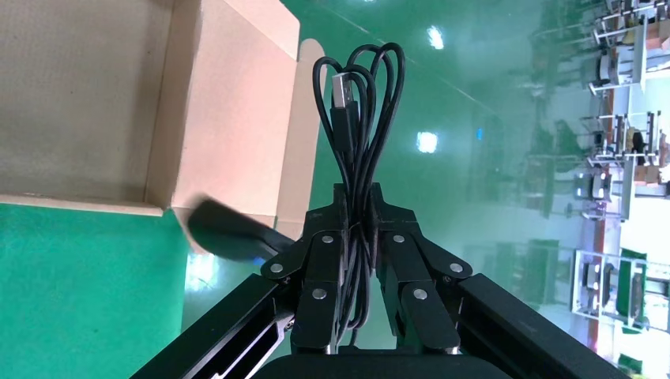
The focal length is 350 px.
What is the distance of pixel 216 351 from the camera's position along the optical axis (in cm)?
7.6

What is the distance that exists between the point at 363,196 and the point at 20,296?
0.33 m

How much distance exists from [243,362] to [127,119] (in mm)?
329

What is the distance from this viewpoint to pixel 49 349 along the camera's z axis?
30.5 centimetres

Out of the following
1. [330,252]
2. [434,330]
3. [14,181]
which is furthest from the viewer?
[14,181]

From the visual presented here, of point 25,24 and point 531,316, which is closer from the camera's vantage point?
point 531,316

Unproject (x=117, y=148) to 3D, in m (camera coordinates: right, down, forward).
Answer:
(-0.212, -0.043, 0.330)

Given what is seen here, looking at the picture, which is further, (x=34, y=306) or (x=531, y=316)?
(x=34, y=306)

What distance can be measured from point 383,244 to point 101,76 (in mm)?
337

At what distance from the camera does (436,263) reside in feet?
0.33

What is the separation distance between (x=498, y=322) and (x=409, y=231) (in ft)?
0.14

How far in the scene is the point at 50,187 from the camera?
0.972ft

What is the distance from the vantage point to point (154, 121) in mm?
353

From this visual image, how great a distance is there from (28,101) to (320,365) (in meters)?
0.35

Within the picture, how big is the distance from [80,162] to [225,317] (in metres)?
0.31

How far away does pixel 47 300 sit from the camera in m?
0.30

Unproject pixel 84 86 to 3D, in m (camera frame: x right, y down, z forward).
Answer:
(-0.229, -0.097, 0.310)

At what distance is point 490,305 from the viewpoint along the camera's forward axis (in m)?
0.09

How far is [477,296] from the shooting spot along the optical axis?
8.9cm

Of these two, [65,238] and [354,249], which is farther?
[65,238]

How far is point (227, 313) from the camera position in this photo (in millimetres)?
85

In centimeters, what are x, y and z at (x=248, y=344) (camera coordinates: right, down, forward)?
(-2.2, 3.8, 8.6)

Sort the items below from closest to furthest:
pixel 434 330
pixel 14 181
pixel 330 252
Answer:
pixel 434 330, pixel 330 252, pixel 14 181
